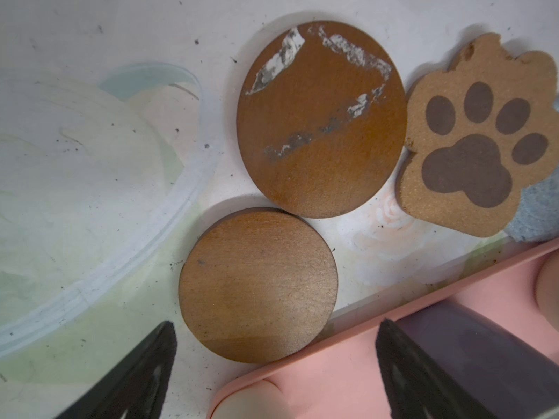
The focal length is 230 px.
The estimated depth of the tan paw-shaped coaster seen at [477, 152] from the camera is 6.6 inches.
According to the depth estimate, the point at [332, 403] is 8.2 inches from the camera.
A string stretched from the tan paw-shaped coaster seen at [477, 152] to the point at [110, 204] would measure 10.0 inches.
